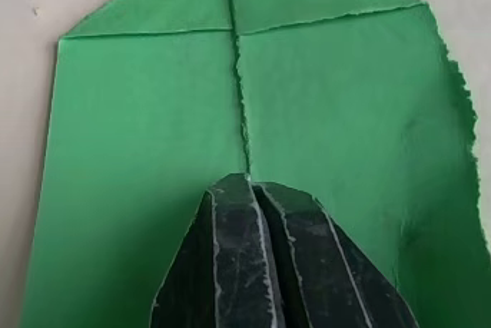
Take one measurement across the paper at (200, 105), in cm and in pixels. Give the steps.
True span ≈ 8.7 cm
Edges: (52, 112), (466, 95)
Span in the image = √((466 - 52)² + (112 - 95)²) = 414 px
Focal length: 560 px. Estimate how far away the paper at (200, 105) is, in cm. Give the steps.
Depth = focal length · true span / span in the image = 560 · 8.7 / 414 = 11.8 cm
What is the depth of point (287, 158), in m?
0.110
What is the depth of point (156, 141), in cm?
11.6
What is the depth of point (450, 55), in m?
0.116
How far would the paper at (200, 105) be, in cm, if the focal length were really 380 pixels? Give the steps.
Depth = focal length · true span / span in the image = 380 · 8.7 / 414 = 8.0 cm
